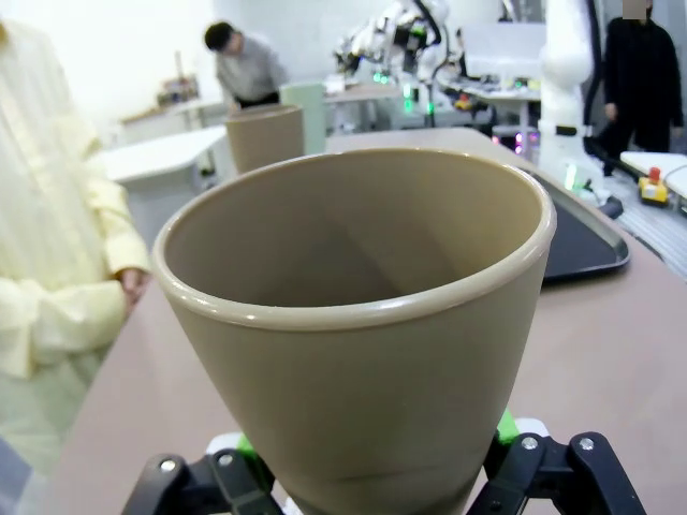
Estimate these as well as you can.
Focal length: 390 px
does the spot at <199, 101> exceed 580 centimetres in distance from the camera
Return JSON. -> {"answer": false}
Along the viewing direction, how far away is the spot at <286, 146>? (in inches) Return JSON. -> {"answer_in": 15.1}
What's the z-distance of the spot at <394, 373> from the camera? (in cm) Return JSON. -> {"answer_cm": 6.1}
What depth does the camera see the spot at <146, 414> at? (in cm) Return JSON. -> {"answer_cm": 24.8}
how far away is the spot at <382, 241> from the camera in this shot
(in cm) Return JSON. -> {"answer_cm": 13.0}
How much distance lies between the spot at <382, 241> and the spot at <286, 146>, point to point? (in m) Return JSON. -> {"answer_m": 0.286}
